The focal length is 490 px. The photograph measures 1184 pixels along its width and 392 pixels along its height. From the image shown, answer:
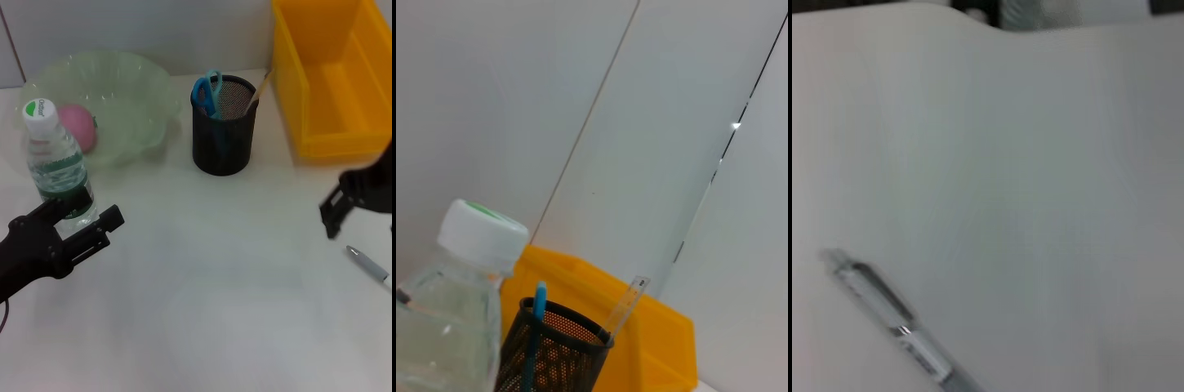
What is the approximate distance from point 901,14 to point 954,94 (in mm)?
55

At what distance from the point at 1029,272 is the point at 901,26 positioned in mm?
161

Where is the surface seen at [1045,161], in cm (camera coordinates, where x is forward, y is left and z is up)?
(29.5, -3.4, 2.1)

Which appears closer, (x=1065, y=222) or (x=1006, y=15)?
(x=1065, y=222)

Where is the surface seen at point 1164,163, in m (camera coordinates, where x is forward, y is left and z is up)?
(0.304, -0.108, 0.020)

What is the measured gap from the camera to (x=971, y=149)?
0.950ft

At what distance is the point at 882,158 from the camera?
283mm

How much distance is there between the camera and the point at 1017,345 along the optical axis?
11.42 inches

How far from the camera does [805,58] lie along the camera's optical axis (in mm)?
278

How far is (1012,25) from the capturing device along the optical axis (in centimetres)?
67.2

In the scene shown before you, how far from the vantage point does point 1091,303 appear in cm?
29.6

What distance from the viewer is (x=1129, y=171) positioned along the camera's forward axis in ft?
0.988

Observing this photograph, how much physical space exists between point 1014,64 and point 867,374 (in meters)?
0.197

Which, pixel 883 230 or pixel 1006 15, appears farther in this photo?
pixel 1006 15

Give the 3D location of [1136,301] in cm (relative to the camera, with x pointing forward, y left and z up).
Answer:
(29.9, -8.9, -6.4)

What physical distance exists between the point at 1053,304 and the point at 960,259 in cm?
6.1

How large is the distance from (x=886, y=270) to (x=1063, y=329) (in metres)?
0.109

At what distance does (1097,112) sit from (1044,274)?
0.102m

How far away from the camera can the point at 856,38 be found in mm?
282

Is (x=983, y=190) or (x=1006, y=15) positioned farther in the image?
(x=1006, y=15)

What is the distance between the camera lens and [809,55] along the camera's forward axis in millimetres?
279
